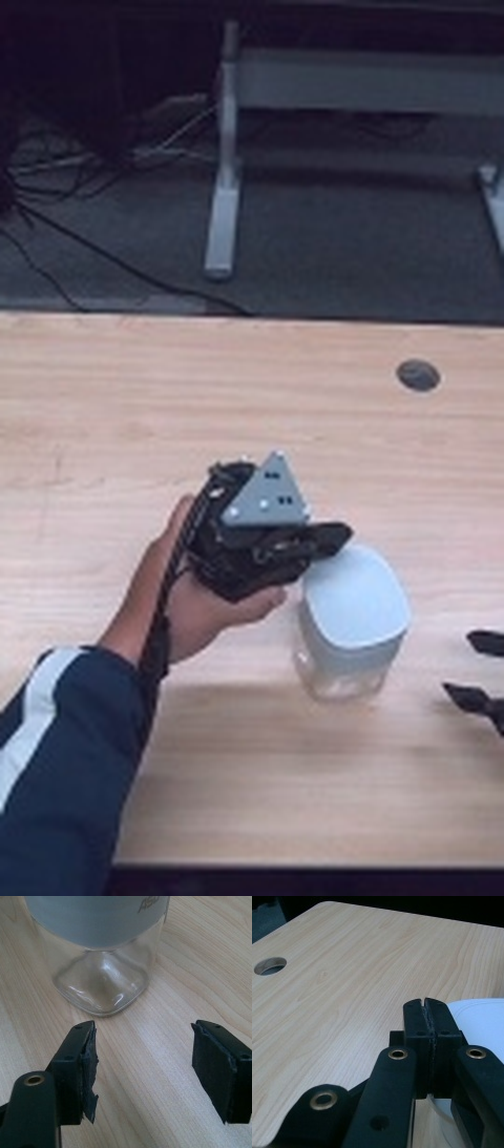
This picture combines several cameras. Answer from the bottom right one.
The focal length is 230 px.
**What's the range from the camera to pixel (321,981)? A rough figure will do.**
About 34 cm

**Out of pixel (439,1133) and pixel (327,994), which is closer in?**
Pixel (439,1133)

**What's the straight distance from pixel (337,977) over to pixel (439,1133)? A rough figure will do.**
About 25 cm

